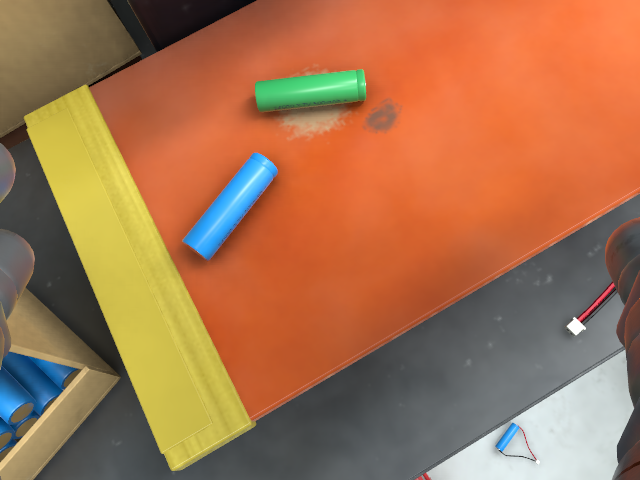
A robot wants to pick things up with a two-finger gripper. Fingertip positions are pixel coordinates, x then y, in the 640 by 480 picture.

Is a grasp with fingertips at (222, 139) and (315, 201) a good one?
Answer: Yes

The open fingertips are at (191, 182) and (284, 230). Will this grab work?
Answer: Yes

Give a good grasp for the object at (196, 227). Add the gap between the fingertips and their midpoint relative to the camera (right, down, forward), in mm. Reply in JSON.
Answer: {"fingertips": [[202, 189], [266, 232]], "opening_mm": 37, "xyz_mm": [-37, -13, 243]}

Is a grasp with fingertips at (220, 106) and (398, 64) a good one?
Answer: Yes

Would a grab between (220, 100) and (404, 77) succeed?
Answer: Yes

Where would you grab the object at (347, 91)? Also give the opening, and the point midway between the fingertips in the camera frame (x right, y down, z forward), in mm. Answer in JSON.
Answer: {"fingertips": [[311, 66], [313, 130]], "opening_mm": 35, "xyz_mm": [-3, -66, 259]}

